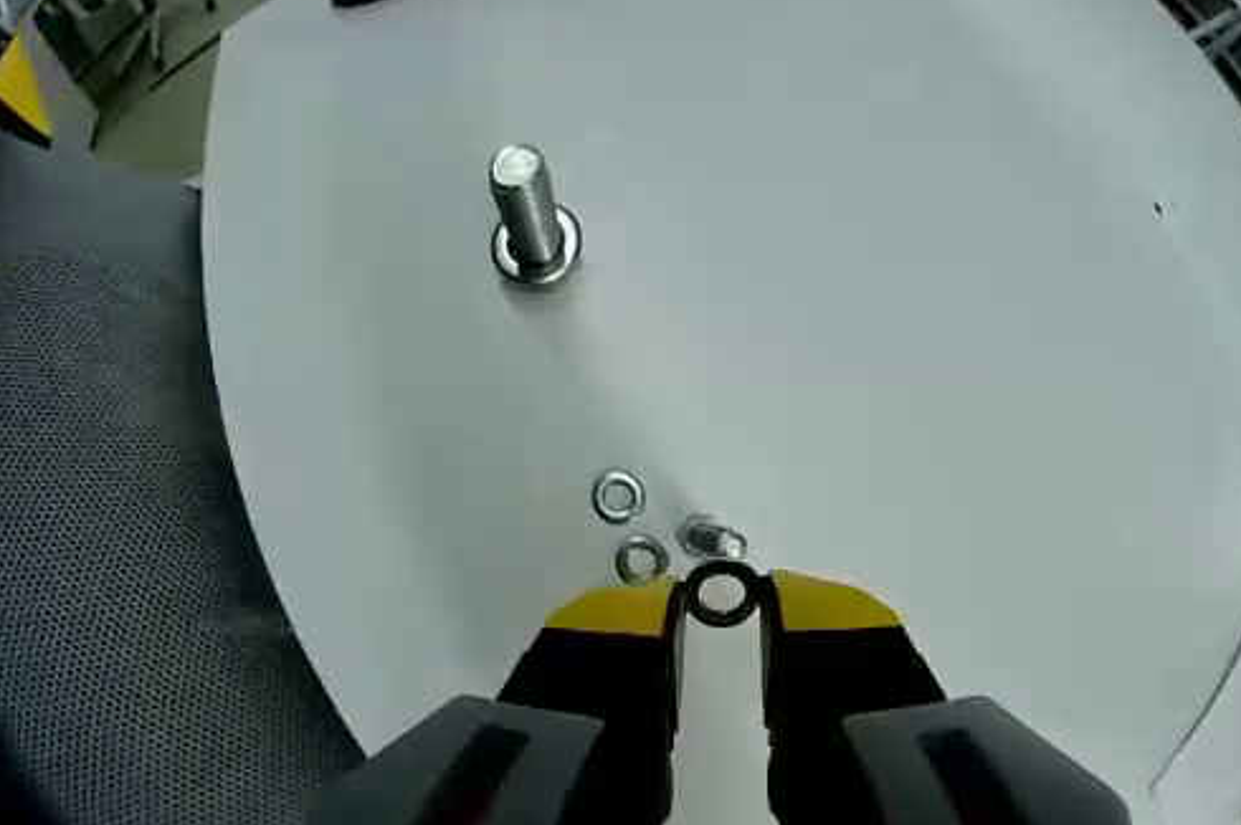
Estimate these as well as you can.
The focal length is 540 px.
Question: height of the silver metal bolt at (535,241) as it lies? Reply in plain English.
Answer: The silver metal bolt at (535,241) stands 67 mm high.

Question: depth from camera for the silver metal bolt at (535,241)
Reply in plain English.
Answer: The camera sees the silver metal bolt at (535,241) at a depth of 184 mm.

